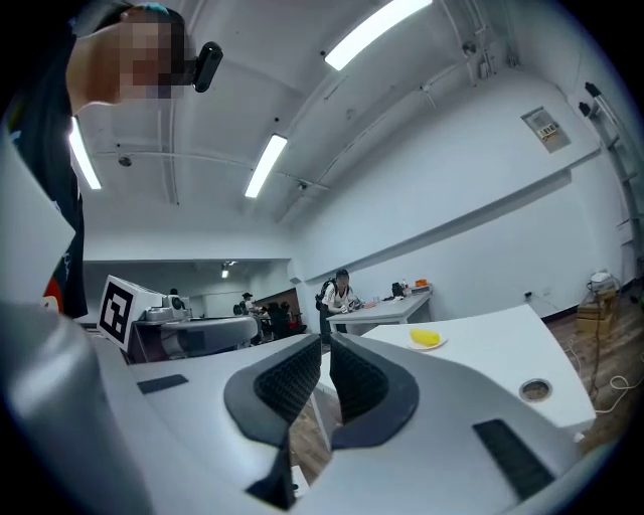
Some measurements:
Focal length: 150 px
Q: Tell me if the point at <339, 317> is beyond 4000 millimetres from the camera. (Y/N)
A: N.
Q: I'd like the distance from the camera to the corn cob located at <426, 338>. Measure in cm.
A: Roughly 46.8 centimetres.
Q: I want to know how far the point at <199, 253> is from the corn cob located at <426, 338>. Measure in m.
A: Roughly 3.554 metres.
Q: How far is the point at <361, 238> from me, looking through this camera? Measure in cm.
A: Roughly 240.8 centimetres.
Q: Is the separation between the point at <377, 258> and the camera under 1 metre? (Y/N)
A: N.
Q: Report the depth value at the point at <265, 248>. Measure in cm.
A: Roughly 344.4 centimetres.
